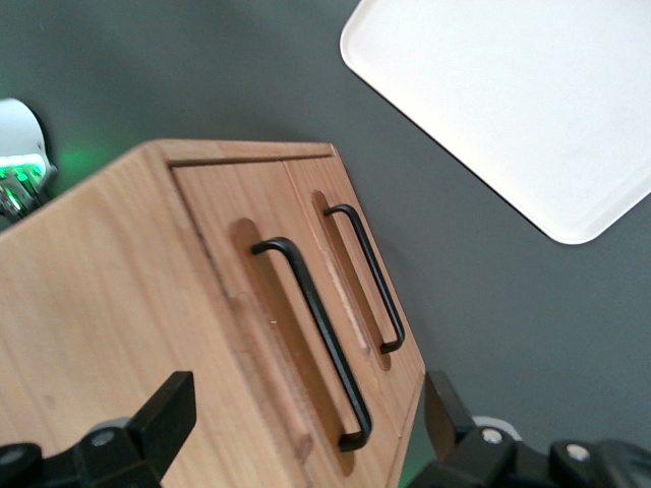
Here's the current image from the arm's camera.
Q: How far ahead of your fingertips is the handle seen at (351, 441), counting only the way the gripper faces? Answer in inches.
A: 5.0 in
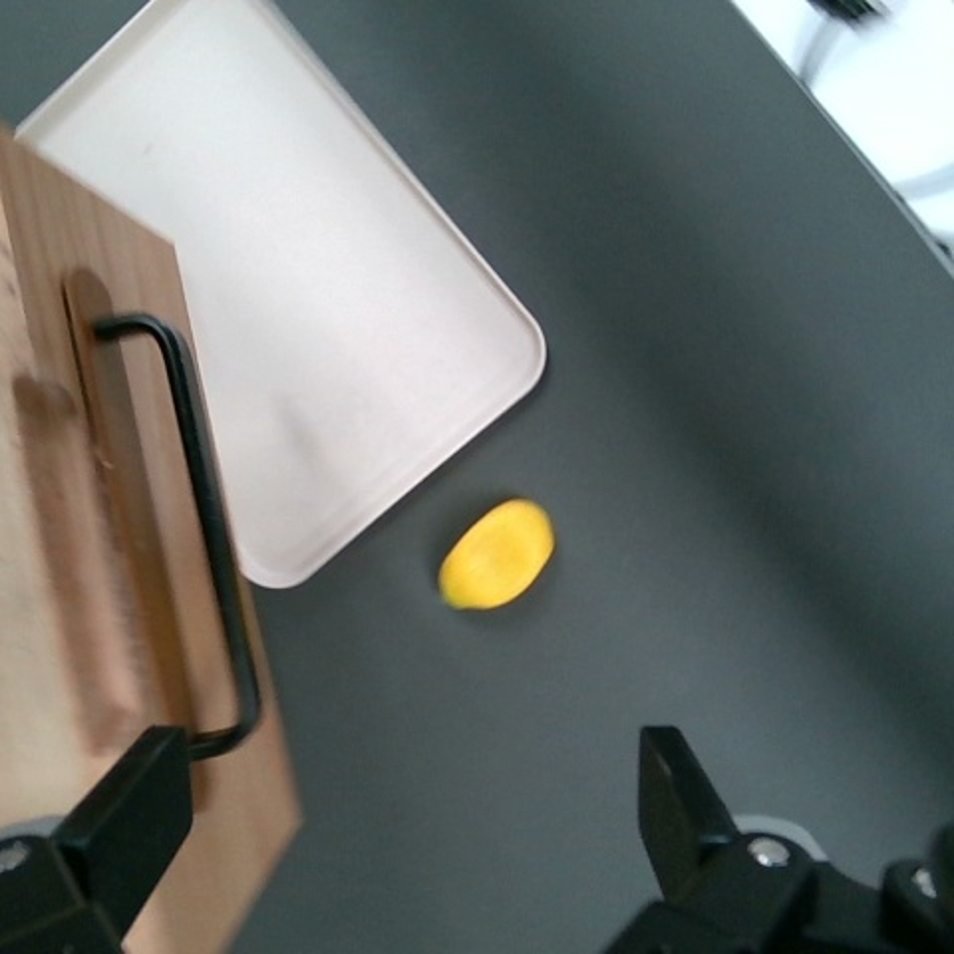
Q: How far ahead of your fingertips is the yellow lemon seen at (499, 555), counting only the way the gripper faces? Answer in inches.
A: 13.2 in
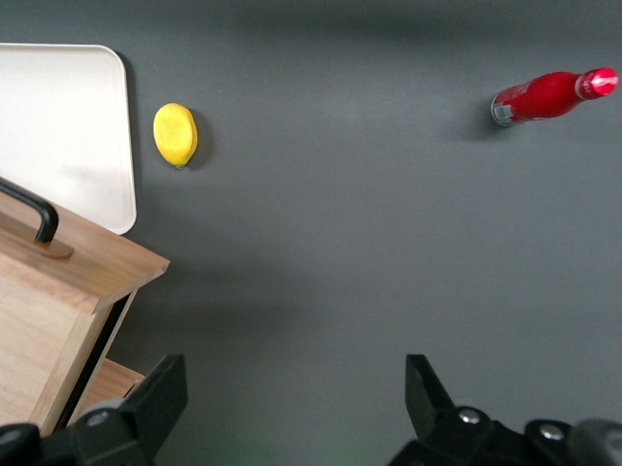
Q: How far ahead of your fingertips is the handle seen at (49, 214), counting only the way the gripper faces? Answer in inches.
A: 6.1 in
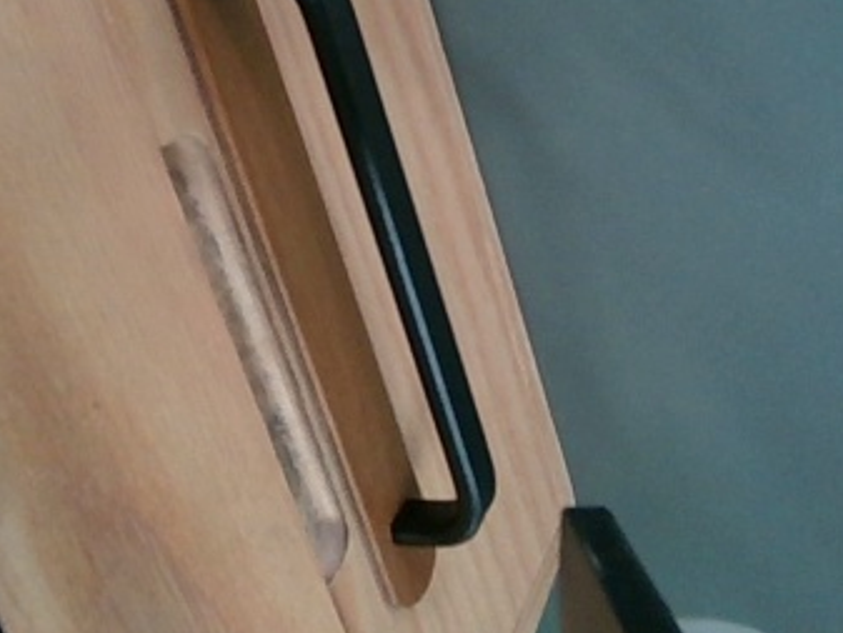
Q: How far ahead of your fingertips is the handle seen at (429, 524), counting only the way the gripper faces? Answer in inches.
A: 4.2 in
